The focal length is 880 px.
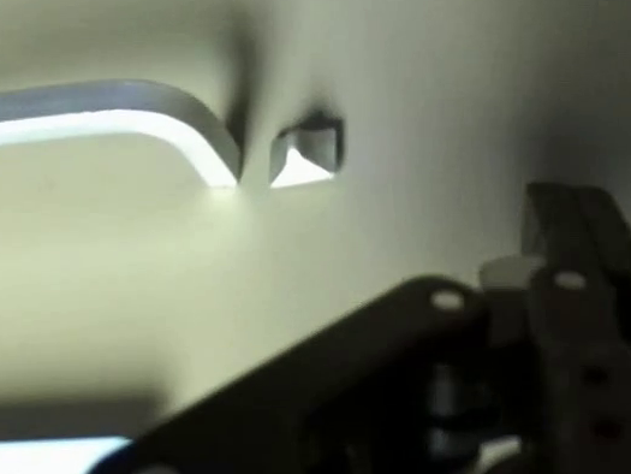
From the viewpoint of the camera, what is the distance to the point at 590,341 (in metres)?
0.104

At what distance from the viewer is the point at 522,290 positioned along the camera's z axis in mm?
131

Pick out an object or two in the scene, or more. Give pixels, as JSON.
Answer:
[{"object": "silver handle", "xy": [27, 117]}]

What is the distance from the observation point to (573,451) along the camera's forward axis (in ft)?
0.277

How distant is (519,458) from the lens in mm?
95

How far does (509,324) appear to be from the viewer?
12.4 cm

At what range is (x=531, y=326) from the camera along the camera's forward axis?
0.369 ft

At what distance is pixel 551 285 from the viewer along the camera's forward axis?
12.4 cm

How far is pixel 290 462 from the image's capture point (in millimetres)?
93
